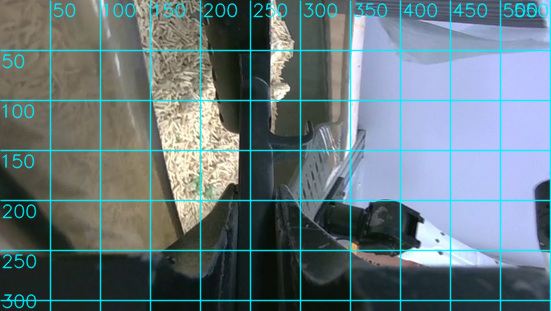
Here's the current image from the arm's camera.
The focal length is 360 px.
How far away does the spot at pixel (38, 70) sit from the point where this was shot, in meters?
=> 0.127
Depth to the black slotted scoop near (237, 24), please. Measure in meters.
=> 0.137
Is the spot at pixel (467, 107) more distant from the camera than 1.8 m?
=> No.
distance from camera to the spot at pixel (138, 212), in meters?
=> 0.191
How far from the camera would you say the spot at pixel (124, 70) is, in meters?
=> 0.164
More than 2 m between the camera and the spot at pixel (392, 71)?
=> No.
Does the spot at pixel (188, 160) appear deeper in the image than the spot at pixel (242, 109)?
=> Yes.
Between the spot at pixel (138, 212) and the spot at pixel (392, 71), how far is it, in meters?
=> 0.721
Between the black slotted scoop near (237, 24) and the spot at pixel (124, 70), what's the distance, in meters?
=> 0.064
